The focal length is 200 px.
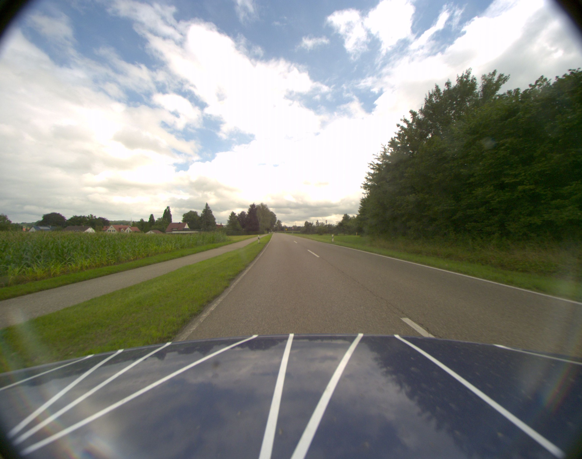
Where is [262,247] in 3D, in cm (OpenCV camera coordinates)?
(-266, 140, 1823)

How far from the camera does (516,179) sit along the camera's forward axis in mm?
8081

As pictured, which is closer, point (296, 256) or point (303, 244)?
point (296, 256)

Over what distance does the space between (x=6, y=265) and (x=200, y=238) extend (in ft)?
61.1

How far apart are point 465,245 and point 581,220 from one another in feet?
17.5

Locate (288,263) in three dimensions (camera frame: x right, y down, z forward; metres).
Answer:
(-0.18, 1.55, 10.07)

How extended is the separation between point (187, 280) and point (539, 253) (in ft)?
43.6

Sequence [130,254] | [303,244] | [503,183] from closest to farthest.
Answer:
[503,183]
[130,254]
[303,244]

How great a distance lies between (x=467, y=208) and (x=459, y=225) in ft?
3.92

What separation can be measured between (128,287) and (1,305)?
264cm

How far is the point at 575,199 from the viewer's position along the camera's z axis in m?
6.36

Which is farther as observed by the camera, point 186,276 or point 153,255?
point 153,255

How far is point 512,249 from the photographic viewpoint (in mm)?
8493

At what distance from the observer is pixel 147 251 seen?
1567cm

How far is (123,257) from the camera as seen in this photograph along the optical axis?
11251mm

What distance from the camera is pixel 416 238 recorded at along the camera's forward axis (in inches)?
630

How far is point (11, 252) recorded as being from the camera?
8.96 metres

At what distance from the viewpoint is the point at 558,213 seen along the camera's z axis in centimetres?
798

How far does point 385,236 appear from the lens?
20.4m

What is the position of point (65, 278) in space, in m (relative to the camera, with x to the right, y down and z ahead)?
(-8.98, 1.86, 8.09)

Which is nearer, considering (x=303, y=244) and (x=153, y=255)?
(x=153, y=255)

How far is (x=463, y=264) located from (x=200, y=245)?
22.4 metres

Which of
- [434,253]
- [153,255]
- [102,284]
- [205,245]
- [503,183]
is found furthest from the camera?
[205,245]
